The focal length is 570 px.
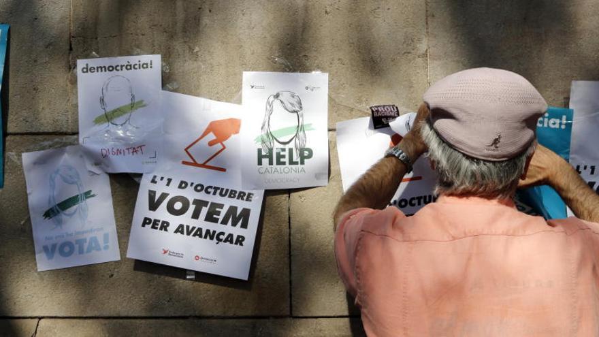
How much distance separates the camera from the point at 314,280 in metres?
2.14

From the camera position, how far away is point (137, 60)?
2098mm

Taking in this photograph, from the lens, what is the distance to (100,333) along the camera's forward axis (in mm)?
2174

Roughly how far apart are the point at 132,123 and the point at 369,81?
2.92ft

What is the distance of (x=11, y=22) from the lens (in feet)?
7.01

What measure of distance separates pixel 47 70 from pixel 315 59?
1007mm

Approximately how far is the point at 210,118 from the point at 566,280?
133cm

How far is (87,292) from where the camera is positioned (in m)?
2.16

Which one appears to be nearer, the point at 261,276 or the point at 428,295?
the point at 428,295

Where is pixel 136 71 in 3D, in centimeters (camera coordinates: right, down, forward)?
(-60, -36, 210)

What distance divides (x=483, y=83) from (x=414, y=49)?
88cm

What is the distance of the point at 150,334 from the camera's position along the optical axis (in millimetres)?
2168

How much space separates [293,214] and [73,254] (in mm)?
848

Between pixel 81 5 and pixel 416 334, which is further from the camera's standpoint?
pixel 81 5

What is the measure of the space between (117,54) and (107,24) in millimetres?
118

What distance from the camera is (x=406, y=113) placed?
2.10 m

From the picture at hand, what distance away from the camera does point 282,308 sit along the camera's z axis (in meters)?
2.15

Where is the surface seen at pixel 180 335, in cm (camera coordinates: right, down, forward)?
(-45, 64, 216)

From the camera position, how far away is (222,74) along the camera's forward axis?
2098 mm

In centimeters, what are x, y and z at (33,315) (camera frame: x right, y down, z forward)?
(-102, 57, 219)

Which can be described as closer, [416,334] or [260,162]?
[416,334]
